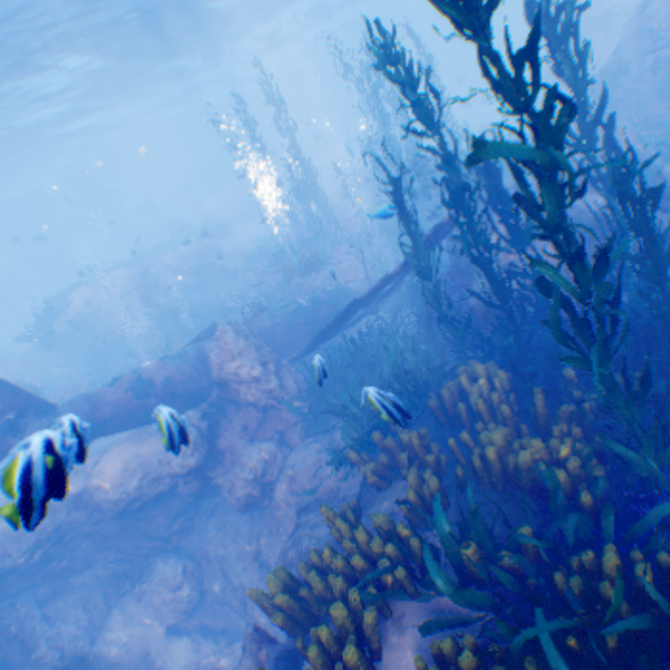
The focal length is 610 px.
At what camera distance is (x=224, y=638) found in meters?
13.6

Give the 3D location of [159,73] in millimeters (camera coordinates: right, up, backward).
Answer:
(-11198, 16830, -39555)

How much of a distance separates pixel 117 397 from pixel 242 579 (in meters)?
4.76

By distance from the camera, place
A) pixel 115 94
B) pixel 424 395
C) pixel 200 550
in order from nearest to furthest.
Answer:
pixel 424 395
pixel 200 550
pixel 115 94

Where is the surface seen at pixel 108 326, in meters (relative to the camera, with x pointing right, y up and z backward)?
(-10.20, 0.40, -27.95)

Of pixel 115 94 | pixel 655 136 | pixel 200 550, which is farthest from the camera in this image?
pixel 115 94

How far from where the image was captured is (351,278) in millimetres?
19413

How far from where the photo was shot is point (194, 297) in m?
28.5

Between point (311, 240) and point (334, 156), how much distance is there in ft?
82.7

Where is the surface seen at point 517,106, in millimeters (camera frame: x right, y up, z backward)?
(1472, 1834, -4851)

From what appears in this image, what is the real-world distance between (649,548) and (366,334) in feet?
36.8

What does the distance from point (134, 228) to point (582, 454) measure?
52.7 metres

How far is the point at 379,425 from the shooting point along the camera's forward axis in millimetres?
9194

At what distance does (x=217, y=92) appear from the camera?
5906cm

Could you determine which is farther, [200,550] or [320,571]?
[200,550]

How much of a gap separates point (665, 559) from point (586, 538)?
0.90 metres

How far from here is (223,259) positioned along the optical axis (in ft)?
77.7

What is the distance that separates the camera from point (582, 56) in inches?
333

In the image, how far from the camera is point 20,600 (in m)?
14.6

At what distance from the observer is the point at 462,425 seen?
841cm

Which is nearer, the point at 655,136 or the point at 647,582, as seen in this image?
the point at 647,582

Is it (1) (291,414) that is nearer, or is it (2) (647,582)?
(2) (647,582)

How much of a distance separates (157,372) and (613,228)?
1001cm
